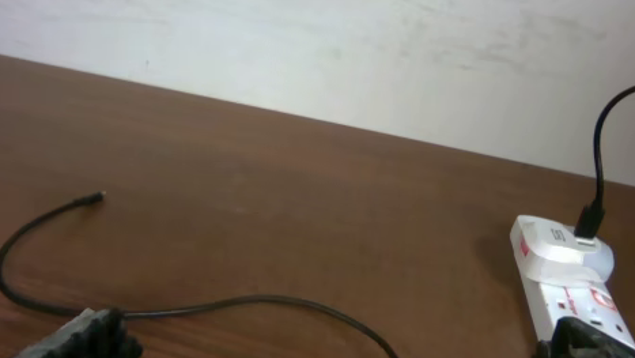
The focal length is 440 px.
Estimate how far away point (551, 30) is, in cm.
53.9
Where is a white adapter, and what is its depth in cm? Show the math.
Location: (564, 262)
Opposite edges: (526, 296), (609, 274)
Size in pixels = √((609 − 526)² + (296 − 274)²) = 86 px
Actual size ≈ 6.5 cm
Distance from the camera = focal length × actual size / size in pixels = 440 × 6.5 / 86 = 33.3 cm
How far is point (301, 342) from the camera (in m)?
0.298
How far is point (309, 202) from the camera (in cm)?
44.9
